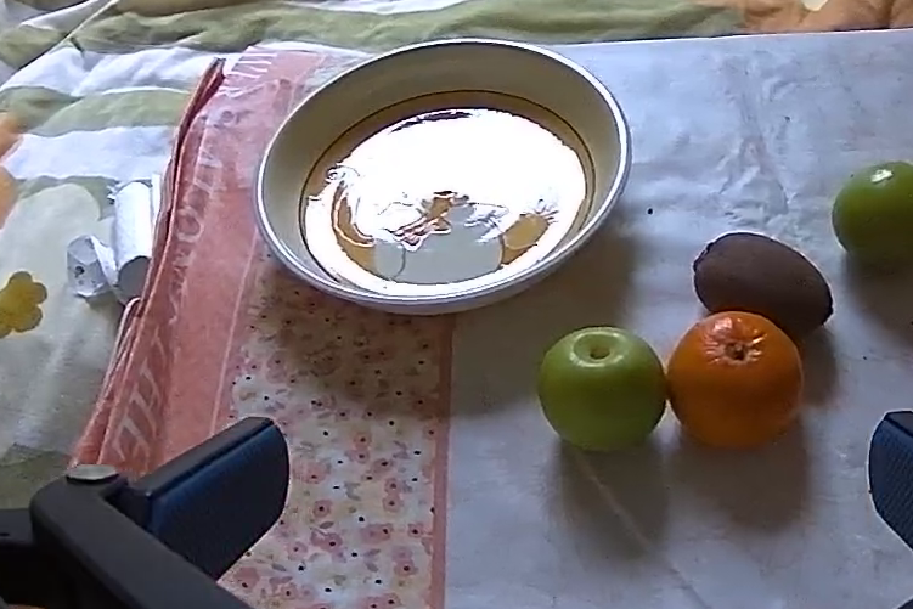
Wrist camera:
Length of the straight line joining the bowl at (446, 173) and the orange at (737, 365)? I need it in inches. Roughly is fine. Answer in JSON.
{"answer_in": 8}
Which is nearer to the camera, would you say: the orange at (737, 365) or the bowl? Answer in JSON.
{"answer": "orange"}
Looking at the picture, what's the actual width of the orange at (737, 365)? I need it in inches. Roughly is fine. Answer in JSON.
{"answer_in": 2}
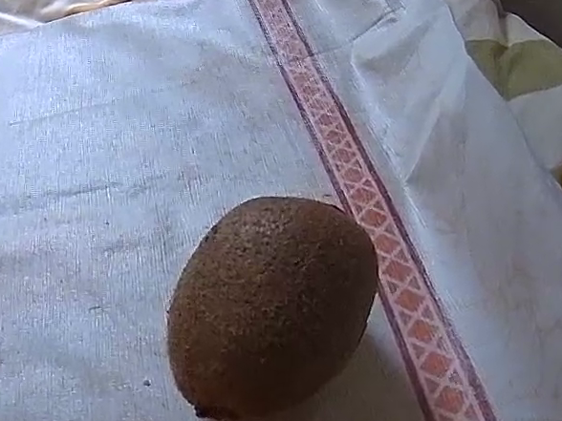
Length of the straight line joining the white cloth at (46, 177) and the large kiwi at (269, 310)? I need it in inches. Roughly is fine. Answer in JSON.
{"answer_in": 6}
Which is nearer to the camera, would you say: the large kiwi at (269, 310) or the white cloth? Answer in JSON.
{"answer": "large kiwi"}
Looking at the picture, what's the actual width of the large kiwi at (269, 310)? I need it in inches. Roughly is fine. Answer in JSON.
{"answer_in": 2}
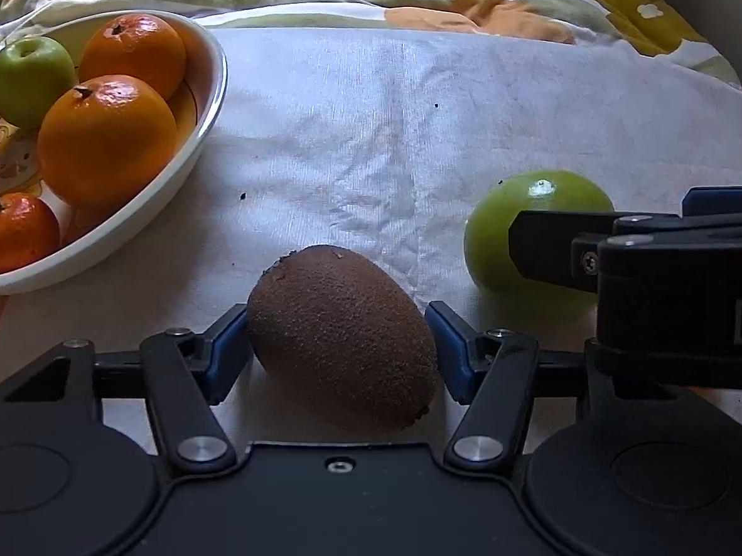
Length of the straight line joining the brown kiwi at (334, 329) and the small orange fruit at (139, 46)? I need it in inches. Roughly is fine. Answer in JSON.
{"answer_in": 7}
Which is nearer to the camera, would you say: the brown kiwi or the white oval bowl? Answer in JSON.
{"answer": "brown kiwi"}
